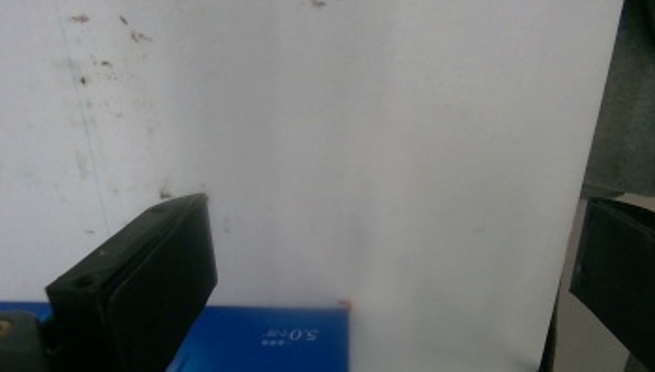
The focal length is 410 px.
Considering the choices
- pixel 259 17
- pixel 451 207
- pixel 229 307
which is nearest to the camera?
pixel 259 17

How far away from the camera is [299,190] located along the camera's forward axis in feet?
0.82

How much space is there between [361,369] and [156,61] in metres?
0.24

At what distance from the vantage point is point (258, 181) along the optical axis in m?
0.25

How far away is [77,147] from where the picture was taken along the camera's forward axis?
249mm

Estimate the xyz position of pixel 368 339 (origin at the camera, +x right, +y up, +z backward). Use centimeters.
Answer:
(3.0, -10.9, -28.4)

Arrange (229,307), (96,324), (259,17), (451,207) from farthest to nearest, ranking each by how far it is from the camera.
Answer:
(229,307) > (451,207) > (259,17) > (96,324)

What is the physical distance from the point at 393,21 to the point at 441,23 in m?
0.03

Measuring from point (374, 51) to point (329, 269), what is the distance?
0.453ft

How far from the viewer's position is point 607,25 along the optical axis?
8.40 inches

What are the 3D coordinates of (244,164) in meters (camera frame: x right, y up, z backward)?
(-0.049, 0.013, -0.248)

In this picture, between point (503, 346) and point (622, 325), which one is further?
point (503, 346)

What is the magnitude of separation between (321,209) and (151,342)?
7.28 inches

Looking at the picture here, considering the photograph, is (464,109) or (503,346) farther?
(503,346)

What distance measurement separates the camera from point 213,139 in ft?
0.80

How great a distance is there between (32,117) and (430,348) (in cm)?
29.2

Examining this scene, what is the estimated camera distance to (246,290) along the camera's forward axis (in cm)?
27.5

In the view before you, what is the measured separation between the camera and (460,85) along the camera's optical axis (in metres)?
0.23

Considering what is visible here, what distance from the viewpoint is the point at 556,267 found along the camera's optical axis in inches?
10.23

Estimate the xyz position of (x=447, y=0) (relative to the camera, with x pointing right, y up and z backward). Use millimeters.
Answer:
(64, 98, -214)

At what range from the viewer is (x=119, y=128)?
0.24m

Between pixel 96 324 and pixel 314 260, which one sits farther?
pixel 314 260

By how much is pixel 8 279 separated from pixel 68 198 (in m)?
0.08
